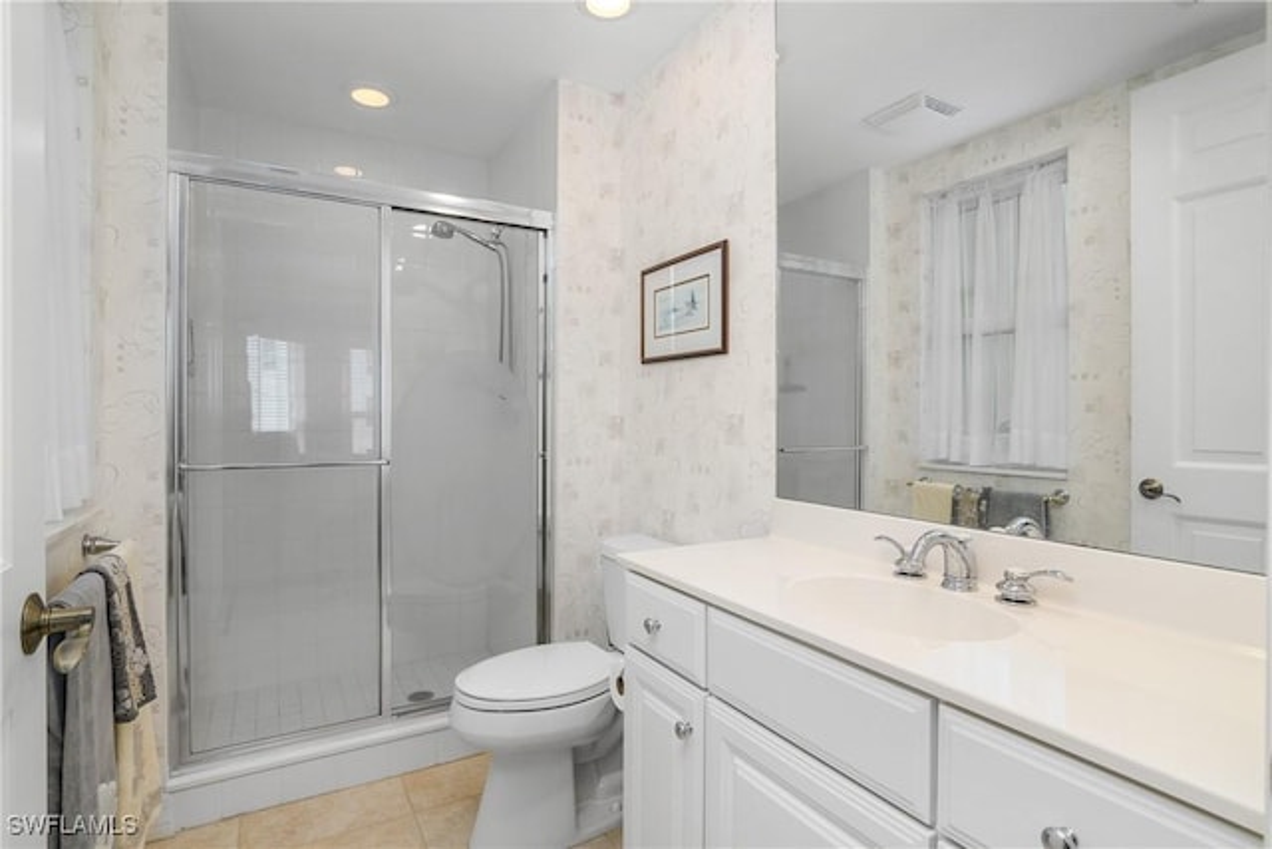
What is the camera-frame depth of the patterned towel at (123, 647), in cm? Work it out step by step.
Opposite edges: (102, 552), (136, 718)
Real size parallel to the image plane ~ 33.9 cm
Size in the image = sqrt((136 - 102)**2 + (718 - 552)**2) = 169 px
Focal length ~ 630 px
Distance from the camera = focal length * real size / size in the image = 630 * 33.9 / 169 = 126.4 cm
